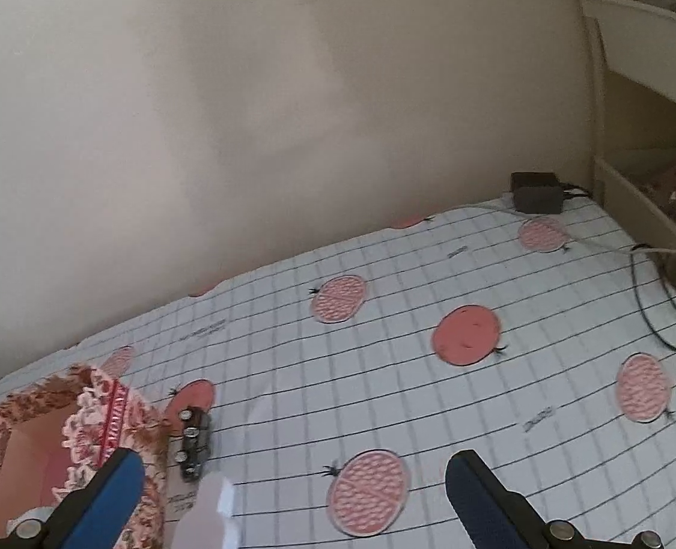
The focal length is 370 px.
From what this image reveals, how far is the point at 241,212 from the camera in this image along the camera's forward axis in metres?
0.519

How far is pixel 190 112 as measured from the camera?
0.422m

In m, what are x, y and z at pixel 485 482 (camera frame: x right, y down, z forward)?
(0.040, 0.050, 0.078)

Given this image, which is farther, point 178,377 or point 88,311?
point 88,311

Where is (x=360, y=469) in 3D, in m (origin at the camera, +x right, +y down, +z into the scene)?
(0.022, 0.152, 0.262)

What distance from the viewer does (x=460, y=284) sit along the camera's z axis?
38.2cm

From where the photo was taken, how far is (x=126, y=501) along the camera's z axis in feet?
0.239

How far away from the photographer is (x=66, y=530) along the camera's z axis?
47mm

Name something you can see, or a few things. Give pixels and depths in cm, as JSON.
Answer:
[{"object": "tablecloth", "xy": [466, 400], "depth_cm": 28.2}, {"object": "white paper", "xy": [208, 527], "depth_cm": 22.7}, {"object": "box", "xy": [118, 418], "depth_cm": 26.4}, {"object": "batteries", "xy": [193, 442], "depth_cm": 28.6}, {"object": "black power adapter", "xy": [535, 193], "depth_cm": 41.9}]

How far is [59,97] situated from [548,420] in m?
0.659

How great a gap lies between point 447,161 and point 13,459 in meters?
0.728

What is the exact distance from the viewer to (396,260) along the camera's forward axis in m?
0.437

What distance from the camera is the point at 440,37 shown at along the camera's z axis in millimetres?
414

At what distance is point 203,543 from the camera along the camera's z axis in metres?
0.215

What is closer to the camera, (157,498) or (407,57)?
(157,498)

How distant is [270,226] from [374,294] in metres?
0.215

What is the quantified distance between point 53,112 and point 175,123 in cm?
18.6

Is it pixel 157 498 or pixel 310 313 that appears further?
pixel 310 313
